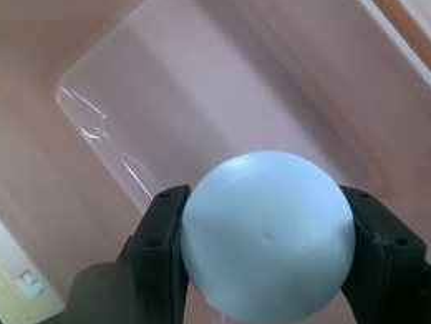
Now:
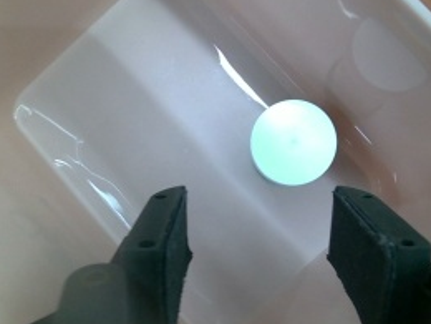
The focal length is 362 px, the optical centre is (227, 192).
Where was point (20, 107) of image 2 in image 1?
[61, 89]
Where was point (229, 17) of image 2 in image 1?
[252, 15]
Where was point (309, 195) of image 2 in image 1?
hidden
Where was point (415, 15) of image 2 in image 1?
[405, 56]
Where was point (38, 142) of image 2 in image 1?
[77, 121]
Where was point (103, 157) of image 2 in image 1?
[134, 137]
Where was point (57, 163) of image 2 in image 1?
[93, 141]
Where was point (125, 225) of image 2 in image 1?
[151, 198]
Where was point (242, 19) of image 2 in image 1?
[264, 17]
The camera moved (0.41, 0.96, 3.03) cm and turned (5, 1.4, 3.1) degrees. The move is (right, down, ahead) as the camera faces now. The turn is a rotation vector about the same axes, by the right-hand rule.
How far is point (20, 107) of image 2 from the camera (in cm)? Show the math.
Same point in image 1: (61, 89)
Lens distortion: small
Corrected for the turn = (61, 89) rotated by (-5, -1.4, -3.1) degrees = (49, 131)
Shift in x = 49 - 20 = 29 px
Pixels from centre = 49 - 227 = -178 px
Depth = (focal length · move right - pixels from centre · move ahead) / shift = (362 · 0.41 - (-178) · 3.03) / 29 = (148.42 - (-539.34)) / 29 = 687.76 / 29 = 23.7 cm
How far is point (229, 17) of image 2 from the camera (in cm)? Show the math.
Same point in image 1: (252, 15)
Lens distortion: small
Corrected for the turn = (252, 15) rotated by (-5, -1.4, -3.1) degrees = (234, 52)
Shift in y = 52 - 17 = 35 px
Pixels from centre = 52 - 192 = -140 px
Depth = (focal length · move down - pixels from centre · move ahead) / shift = (362 · 0.96 - (-140) · 3.03) / 35 = (347.52 - (-424.2)) / 35 = 771.72 / 35 = 22.0 cm
